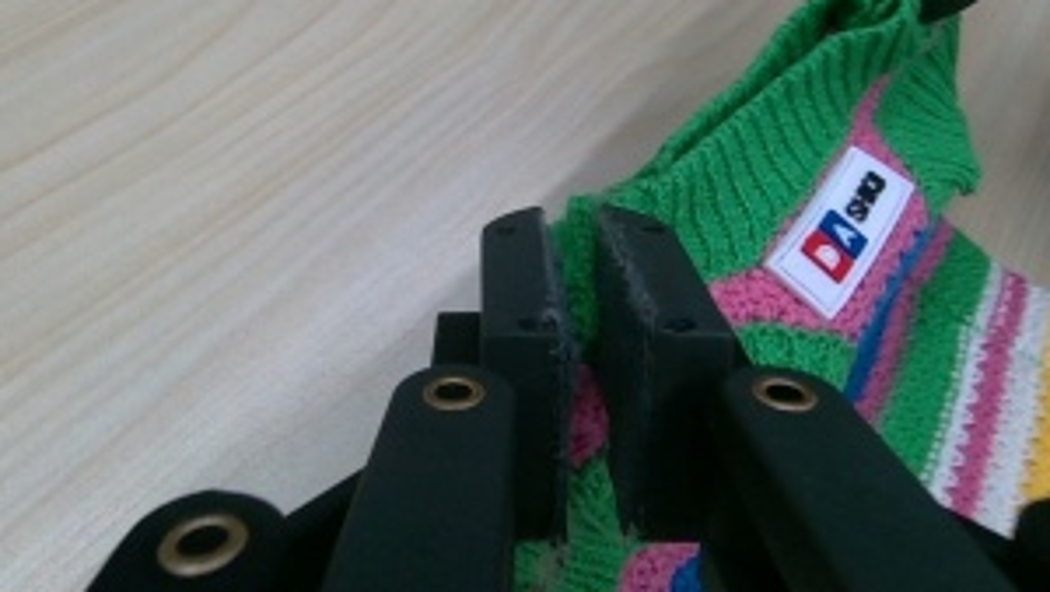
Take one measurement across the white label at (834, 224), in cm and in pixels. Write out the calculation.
Physical span ≈ 1.4 cm
Edges: (810, 206), (877, 257)
Apparent span = √((877 - 810)² + (257 - 206)²) = 84 px
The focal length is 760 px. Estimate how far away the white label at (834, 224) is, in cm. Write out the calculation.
Depth = focal length · physical span / apparent span = 760 · 1.4 / 84 = 12.7 cm
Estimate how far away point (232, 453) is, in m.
0.163
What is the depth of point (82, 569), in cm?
14.6
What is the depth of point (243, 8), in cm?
24.3
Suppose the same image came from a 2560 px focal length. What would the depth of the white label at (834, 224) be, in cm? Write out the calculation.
Depth = focal length · physical span / apparent span = 2560 · 1.4 / 84 = 42.7 cm
